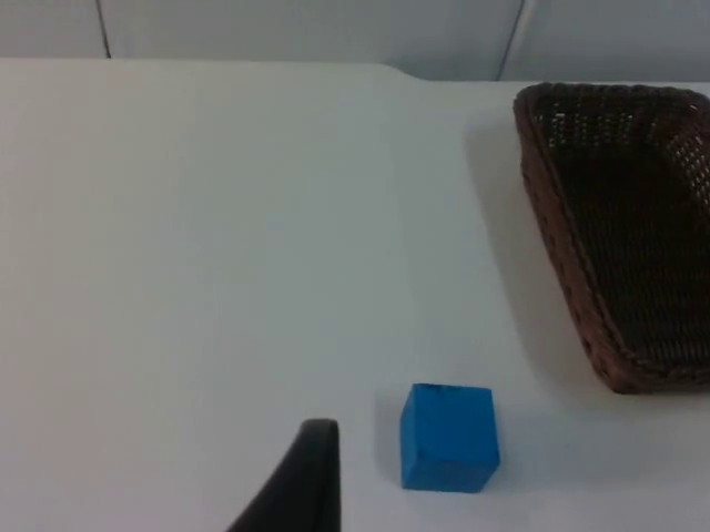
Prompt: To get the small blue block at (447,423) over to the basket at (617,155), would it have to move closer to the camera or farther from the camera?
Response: farther

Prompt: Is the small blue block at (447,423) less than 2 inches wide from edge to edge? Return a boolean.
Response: false

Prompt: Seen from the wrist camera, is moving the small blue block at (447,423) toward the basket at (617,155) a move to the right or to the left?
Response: right

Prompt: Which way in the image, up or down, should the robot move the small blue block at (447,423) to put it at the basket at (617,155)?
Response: up

